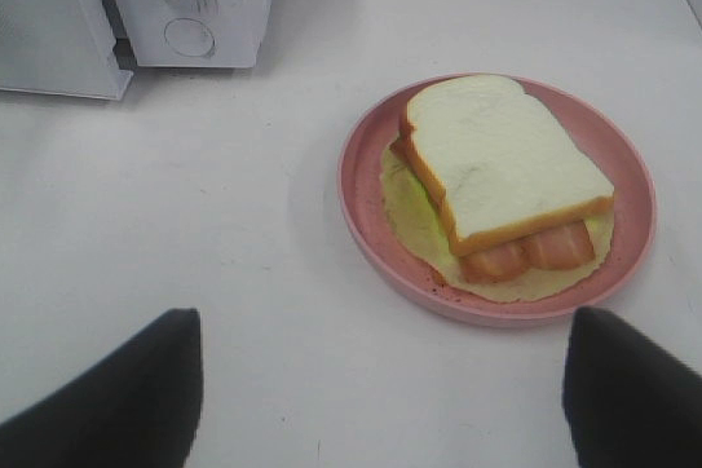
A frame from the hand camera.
Which direction, left or right, aligns the end effector with the round pink plate at <361, 181>?
=> Left, as far as I can tell.
Project the fingertip-to-round pink plate at <361, 181> vector onto the approach axis: how long is it (centimeters)?
=> Approximately 32.3 cm.
